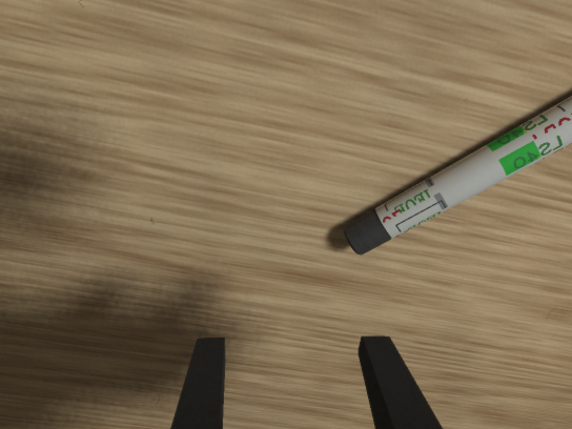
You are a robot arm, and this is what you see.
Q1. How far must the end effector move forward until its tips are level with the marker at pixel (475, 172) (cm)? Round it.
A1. Something like 6 centimeters.

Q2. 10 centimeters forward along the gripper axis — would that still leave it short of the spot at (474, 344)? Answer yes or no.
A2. no

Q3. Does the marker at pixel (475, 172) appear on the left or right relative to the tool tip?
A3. I'd say right.

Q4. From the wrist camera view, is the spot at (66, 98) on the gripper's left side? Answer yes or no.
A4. yes

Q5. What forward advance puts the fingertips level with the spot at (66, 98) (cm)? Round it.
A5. Estimated 7 centimeters.

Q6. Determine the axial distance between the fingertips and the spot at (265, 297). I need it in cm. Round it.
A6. Around 7 centimeters to go.

